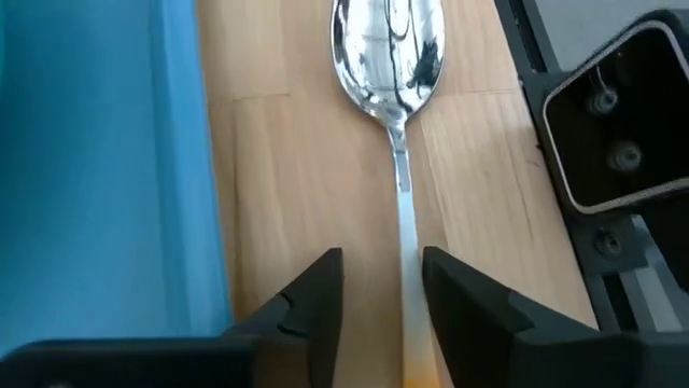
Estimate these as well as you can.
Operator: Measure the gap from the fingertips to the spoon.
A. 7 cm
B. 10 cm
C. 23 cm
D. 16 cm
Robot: A
